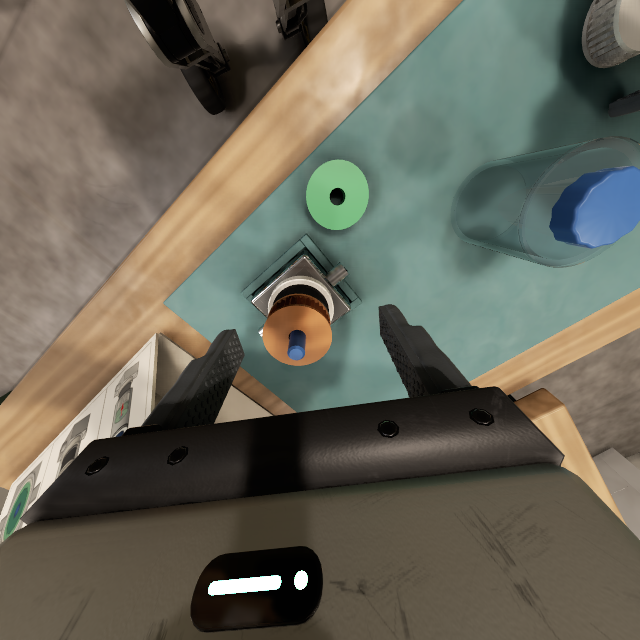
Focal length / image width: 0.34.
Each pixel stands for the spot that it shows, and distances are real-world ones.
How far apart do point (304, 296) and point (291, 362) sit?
0.174 ft

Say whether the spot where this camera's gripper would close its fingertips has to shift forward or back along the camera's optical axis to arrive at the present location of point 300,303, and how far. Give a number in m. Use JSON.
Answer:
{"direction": "forward", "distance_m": 0.029}

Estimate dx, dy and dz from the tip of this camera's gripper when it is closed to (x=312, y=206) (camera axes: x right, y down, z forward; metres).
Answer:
(0.001, -0.102, 0.054)

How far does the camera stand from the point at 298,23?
0.632 m

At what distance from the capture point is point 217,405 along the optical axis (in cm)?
11.4

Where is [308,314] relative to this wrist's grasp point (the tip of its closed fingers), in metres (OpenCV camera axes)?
(-0.001, -0.011, 0.023)

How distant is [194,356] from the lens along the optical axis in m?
0.306

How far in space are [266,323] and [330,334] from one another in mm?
48

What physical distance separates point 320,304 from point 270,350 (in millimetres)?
53

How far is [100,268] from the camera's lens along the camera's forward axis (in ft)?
3.631

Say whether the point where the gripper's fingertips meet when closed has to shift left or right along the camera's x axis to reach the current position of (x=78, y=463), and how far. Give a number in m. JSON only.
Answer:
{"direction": "left", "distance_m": 0.054}

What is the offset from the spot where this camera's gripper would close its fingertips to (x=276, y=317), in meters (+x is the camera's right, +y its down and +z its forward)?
(-0.024, -0.009, 0.024)

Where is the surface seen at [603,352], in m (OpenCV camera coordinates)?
(1.592, 0.183, 1.379)

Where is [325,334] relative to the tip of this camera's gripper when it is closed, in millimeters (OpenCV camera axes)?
(11, 4, 31)

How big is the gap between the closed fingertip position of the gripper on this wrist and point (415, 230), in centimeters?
15.7

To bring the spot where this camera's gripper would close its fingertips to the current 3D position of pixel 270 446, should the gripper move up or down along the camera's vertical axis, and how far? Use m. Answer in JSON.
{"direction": "down", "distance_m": 0.022}

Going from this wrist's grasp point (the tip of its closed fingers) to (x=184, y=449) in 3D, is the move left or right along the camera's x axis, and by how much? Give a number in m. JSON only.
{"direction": "left", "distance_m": 0.026}

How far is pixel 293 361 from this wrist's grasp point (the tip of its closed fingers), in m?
0.050

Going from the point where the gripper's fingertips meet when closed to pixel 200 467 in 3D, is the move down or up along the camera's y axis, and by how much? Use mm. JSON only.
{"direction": "down", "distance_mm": 26}

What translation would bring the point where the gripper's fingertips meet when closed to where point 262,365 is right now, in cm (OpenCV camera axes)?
(-6.3, 4.8, 14.7)
